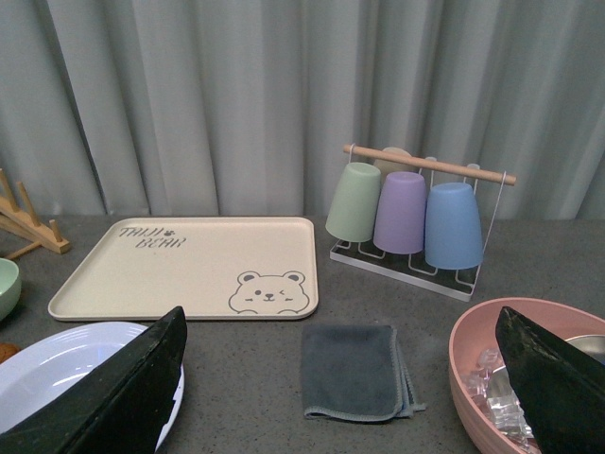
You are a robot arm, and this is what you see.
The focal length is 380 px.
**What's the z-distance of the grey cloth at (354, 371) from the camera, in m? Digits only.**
0.433

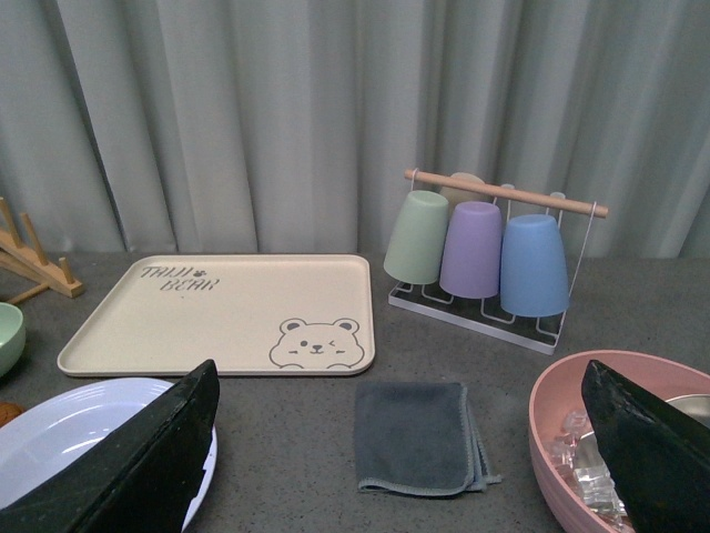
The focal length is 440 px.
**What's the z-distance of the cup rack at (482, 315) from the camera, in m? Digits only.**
0.604

